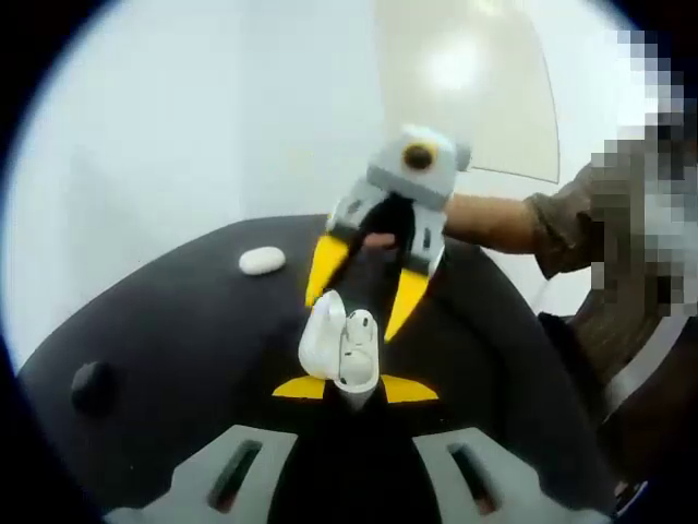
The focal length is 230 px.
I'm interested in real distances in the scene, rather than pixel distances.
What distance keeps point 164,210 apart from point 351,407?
2.010ft

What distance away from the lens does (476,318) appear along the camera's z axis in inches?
6.98

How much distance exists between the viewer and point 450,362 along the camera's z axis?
136 mm

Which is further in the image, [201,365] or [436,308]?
[436,308]

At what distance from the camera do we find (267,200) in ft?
2.317

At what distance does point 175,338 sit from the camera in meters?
0.159

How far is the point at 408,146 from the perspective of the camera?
16.6cm

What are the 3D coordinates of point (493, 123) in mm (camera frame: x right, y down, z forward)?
(396, -418, 480)

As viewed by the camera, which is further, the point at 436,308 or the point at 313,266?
the point at 436,308

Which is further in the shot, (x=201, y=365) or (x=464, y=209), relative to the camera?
(x=464, y=209)

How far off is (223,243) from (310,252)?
0.243 m

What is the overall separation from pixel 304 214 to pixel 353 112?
351mm

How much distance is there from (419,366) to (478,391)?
0.142 feet

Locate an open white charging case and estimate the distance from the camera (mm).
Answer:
(340, 347), 108 mm

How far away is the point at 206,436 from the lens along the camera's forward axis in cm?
8.3

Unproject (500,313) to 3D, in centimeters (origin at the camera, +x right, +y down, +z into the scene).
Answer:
(13.1, 4.1, 17.9)

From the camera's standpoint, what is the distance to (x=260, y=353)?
0.153m

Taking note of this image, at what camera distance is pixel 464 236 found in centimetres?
29.1
